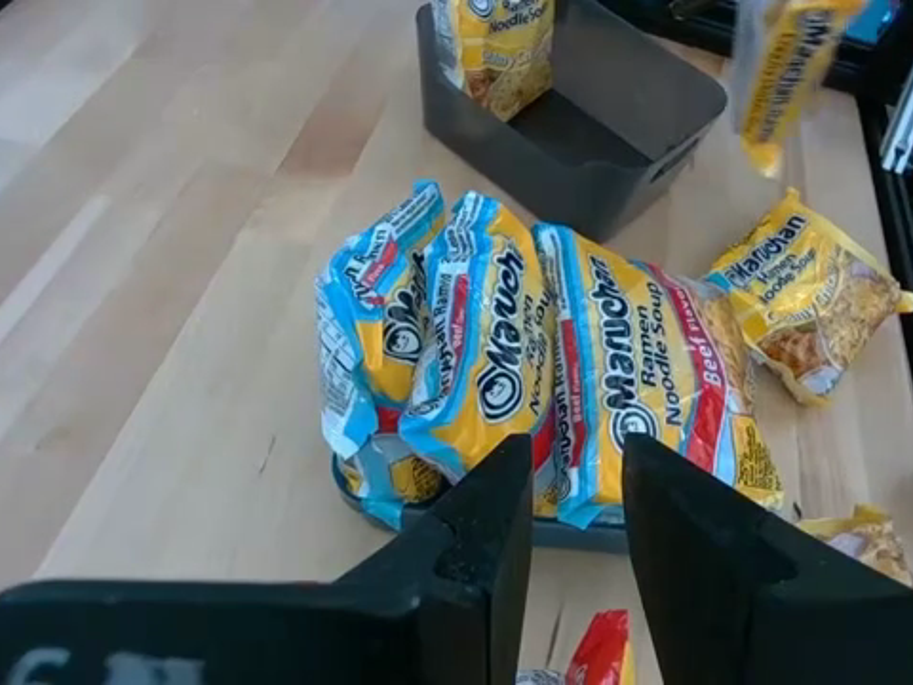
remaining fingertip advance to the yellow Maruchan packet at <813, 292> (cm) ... 30
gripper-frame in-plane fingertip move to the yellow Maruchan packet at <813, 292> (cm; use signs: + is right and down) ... [19, 5]
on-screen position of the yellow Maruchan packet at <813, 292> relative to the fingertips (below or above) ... above
